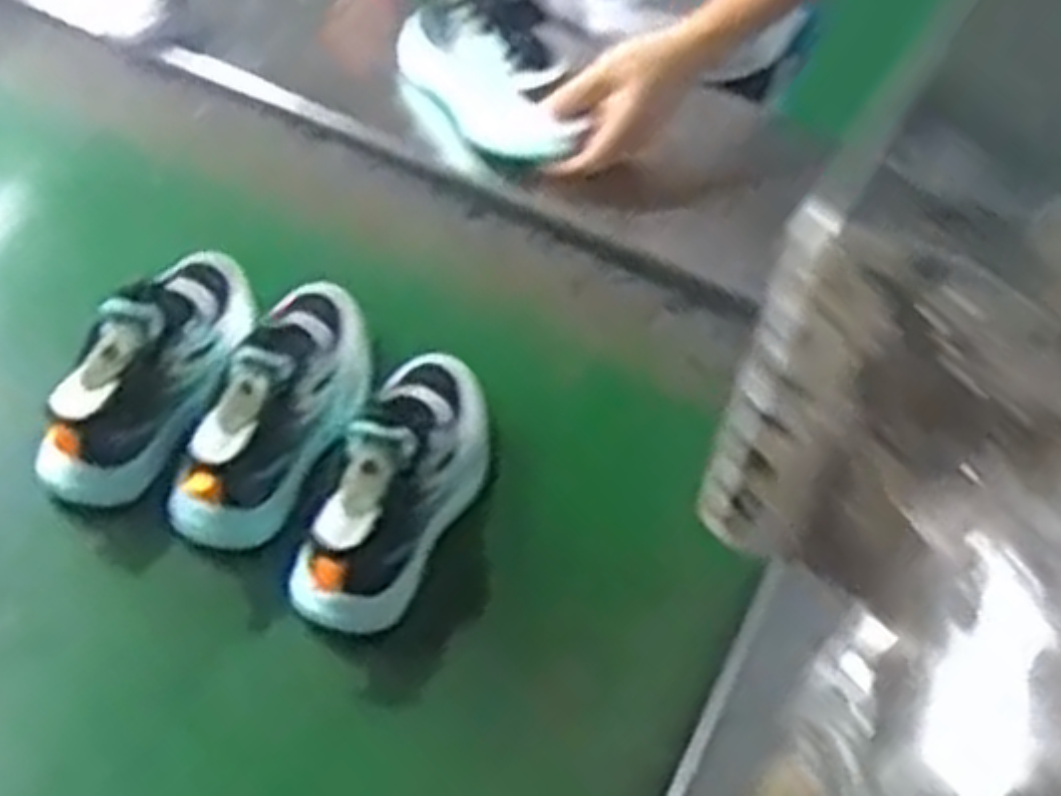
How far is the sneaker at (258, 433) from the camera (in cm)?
102.3
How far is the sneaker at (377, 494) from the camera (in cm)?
98.4
